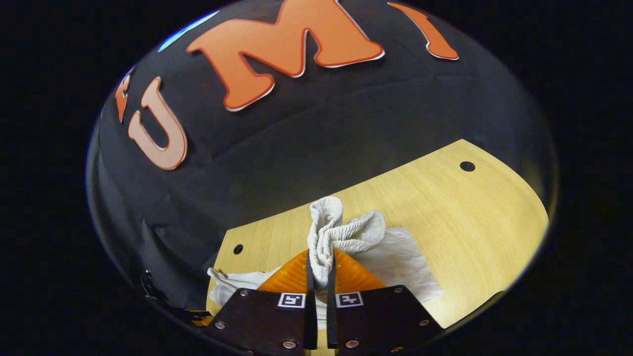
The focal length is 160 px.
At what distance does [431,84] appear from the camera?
23.1cm

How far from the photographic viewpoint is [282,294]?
0.06 metres

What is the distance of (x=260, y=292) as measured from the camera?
2.27 inches

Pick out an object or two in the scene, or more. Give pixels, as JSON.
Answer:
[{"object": "bunched waistband", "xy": [344, 230]}]

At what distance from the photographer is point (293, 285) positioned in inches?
2.84

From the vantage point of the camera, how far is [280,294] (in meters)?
0.06
